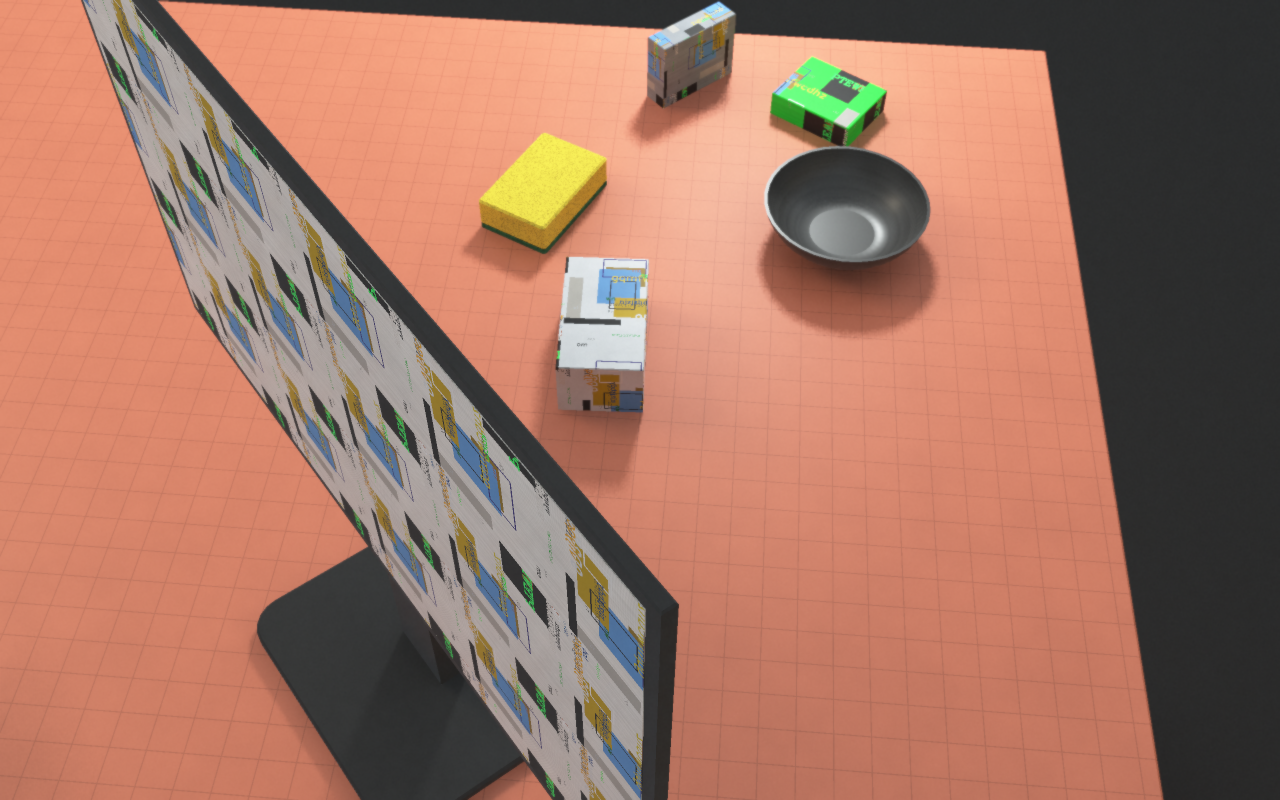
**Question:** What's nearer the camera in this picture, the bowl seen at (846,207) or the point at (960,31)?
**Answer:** the bowl seen at (846,207)

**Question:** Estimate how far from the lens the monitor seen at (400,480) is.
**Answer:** 29.1 inches

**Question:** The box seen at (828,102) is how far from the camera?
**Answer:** 54.8 inches

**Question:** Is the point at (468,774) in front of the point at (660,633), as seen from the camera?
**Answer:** nope

